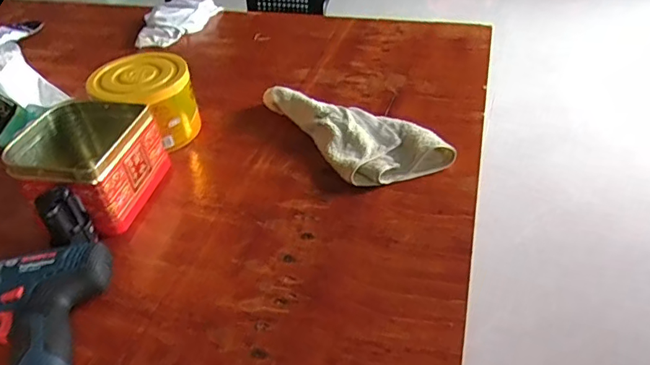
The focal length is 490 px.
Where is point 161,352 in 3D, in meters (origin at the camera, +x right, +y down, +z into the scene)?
(-0.153, 0.159, 0.455)

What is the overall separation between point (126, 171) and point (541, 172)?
4.050 ft

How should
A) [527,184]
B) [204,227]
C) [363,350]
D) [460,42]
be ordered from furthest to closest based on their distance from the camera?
[527,184] → [460,42] → [204,227] → [363,350]

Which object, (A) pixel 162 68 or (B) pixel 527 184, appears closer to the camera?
(A) pixel 162 68

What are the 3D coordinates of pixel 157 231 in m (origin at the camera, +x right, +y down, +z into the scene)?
(-0.201, 0.058, 0.583)

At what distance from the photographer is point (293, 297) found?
496 mm

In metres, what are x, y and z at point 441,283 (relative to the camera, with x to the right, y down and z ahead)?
(0.118, 0.102, 0.499)

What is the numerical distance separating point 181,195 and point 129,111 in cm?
14.2

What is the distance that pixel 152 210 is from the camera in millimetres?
610

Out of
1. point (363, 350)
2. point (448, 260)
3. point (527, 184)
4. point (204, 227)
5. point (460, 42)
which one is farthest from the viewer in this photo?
point (527, 184)

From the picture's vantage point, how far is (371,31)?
0.966 meters

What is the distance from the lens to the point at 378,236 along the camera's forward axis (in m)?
0.557

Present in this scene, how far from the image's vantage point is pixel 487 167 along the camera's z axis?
141.3cm

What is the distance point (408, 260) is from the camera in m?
0.527

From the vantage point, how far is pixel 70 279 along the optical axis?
470mm

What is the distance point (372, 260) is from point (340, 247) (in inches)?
1.55

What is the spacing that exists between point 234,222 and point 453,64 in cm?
48.8

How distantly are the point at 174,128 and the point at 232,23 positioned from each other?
48.7cm

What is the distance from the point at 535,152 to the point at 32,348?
1.379m

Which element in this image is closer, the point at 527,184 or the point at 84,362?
the point at 84,362

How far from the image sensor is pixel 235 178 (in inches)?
25.32

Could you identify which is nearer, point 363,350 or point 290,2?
point 363,350

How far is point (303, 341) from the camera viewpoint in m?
0.459
